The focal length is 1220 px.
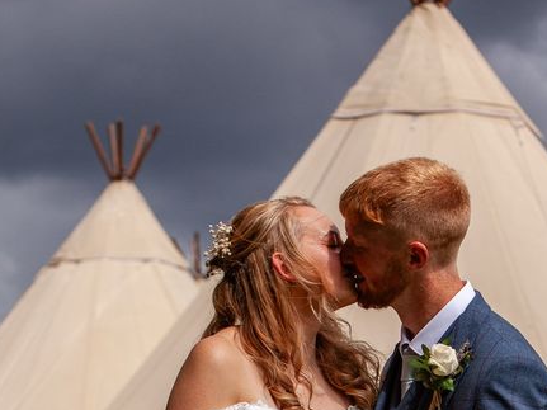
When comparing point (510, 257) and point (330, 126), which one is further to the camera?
point (330, 126)

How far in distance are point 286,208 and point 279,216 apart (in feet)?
0.10

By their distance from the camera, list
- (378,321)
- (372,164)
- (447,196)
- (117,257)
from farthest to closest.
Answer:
(117,257), (372,164), (378,321), (447,196)

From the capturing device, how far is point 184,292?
12709 millimetres

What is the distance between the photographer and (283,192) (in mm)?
7608

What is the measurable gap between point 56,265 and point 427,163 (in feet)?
33.6

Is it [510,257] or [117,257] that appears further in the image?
[117,257]

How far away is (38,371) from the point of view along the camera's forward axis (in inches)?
441

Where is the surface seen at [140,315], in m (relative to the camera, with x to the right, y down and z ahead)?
(-1.31, 1.09, 12.08)

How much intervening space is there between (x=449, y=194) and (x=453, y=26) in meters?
6.14

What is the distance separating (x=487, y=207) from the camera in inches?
277

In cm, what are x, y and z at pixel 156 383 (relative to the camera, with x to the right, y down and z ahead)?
(-69, 106, 728)

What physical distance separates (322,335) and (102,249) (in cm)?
944

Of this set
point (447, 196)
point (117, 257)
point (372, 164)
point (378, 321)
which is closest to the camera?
point (447, 196)

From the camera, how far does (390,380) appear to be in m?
3.08

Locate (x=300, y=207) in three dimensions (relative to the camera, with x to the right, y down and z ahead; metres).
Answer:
(0.07, 0.01, 3.23)

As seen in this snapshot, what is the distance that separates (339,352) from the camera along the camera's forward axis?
3.41 metres

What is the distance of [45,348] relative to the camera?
37.6ft

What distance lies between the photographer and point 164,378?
7.26 m

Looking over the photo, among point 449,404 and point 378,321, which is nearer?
point 449,404

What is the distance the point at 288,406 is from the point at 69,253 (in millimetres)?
9841

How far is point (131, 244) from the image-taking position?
12.9 metres

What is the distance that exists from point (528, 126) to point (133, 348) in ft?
16.5
